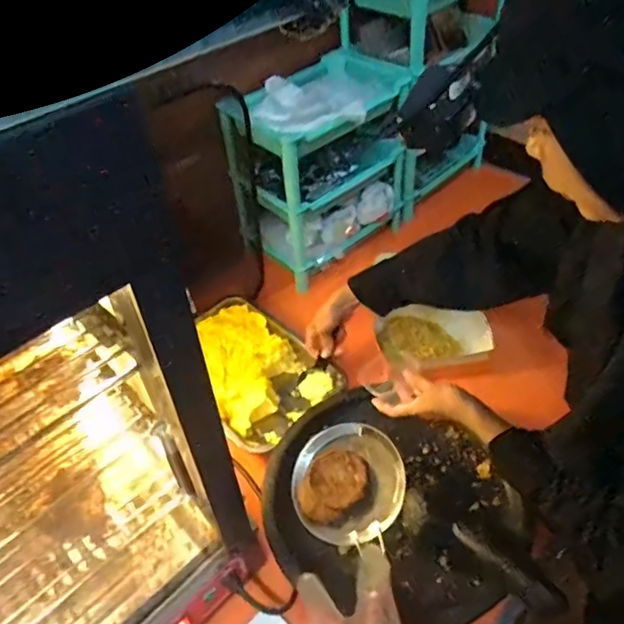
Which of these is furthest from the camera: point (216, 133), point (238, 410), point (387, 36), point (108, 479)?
point (387, 36)

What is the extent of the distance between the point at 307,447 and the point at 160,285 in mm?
400

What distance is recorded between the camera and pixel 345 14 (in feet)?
3.574

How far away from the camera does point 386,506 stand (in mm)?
722

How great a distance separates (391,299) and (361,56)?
532 millimetres

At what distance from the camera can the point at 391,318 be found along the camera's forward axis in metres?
1.002

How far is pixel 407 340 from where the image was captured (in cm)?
96.0

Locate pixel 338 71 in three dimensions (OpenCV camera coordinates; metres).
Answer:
(0.051, -0.463, 1.075)

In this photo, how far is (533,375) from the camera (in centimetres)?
93.8

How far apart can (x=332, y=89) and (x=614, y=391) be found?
2.449ft

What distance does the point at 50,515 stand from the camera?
56.8 cm

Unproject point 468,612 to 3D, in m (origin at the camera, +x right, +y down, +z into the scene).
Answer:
(0.182, 0.350, 0.652)

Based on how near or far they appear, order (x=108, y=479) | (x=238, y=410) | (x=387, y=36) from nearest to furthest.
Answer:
(x=108, y=479), (x=238, y=410), (x=387, y=36)

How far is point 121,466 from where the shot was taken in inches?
27.20

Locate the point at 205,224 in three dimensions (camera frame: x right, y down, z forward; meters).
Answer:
(-0.194, -0.158, 1.016)

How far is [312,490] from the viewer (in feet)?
2.484

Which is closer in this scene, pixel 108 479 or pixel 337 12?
pixel 108 479

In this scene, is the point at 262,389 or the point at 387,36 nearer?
the point at 262,389

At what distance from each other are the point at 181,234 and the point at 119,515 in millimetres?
503

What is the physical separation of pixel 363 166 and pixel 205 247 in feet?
1.132

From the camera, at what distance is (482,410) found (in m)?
0.685

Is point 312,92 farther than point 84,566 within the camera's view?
Yes

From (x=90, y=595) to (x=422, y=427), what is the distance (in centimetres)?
48.0
